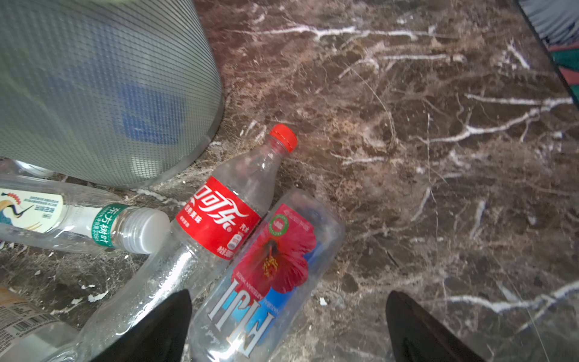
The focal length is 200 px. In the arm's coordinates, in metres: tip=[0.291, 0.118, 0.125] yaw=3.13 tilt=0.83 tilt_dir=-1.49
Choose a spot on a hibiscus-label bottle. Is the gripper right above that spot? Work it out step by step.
Hibiscus-label bottle: at (242, 321)
Where the gripper would land: (292, 291)
Offset right in the image ≈ -0.034 m
Offset up in the image ≈ -0.016 m
Image right, in the arm's axes = (cos(yaw), sin(yaw)) = (cos(3.13), sin(3.13)) = (-1.000, 0.012)
Image up, in the arm's axes = (-sin(yaw), cos(yaw)) = (-0.012, -1.000)
Move = offset right × image right + offset up × image up = -0.034 × (-1.000, 0.012) + (-0.016) × (-0.012, -1.000) = (0.034, 0.016) m
Goal = tip + move = (0.291, 0.118) + (0.034, 0.016) = (0.325, 0.134) m
Distance to move = √(0.034² + 0.016²) = 0.038 m
Lined up (within 0.02 m)? 0.038 ≥ 0.02, so no
